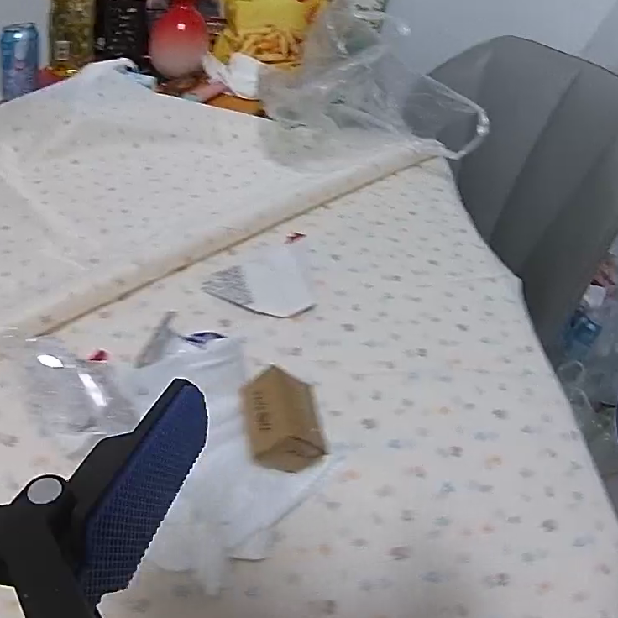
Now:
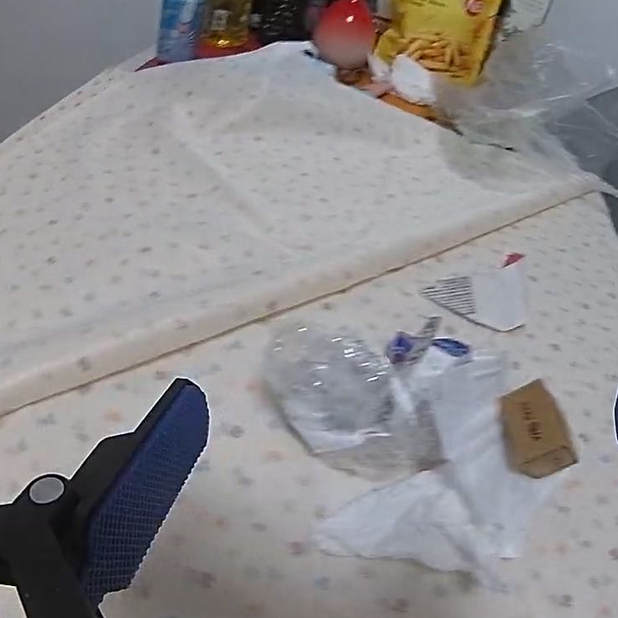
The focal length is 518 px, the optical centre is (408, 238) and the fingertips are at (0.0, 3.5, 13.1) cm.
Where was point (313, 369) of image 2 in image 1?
[37, 377]
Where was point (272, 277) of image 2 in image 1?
[51, 294]
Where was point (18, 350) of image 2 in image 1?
out of view
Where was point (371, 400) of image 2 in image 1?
[85, 400]
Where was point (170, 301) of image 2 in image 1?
out of view
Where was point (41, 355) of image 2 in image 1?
out of view
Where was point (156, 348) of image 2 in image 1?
out of view
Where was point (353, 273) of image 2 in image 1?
[127, 279]
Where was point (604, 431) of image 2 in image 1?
[399, 412]
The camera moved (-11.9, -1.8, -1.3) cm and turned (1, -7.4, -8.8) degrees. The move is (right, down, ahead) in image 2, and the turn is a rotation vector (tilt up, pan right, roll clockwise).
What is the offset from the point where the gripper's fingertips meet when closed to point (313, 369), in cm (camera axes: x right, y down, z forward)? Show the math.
Match in image 1: (37, 377)
Lens distortion: too large to triangulate
Estimated depth: about 22.7 cm
Right of the camera: about -4.3 cm
Down from the camera: about 6.0 cm
Offset = (right, down, depth) - fingertips = (-4.3, 6.0, 22.7) - (0.0, 3.5, 13.1) = (-4.3, 2.5, 9.6) cm
Between the fingers? no
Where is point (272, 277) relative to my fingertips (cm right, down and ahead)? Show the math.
Match in image 1: (51, 294)
Lens distortion: too large to triangulate
Estimated depth: about 33.4 cm
Right of the camera: about -9.0 cm
Down from the camera: about 2.6 cm
Offset = (right, down, depth) - fingertips = (-9.0, 2.6, 33.4) - (0.0, 3.5, 13.1) = (-9.0, -0.9, 20.3) cm
Between the fingers? no
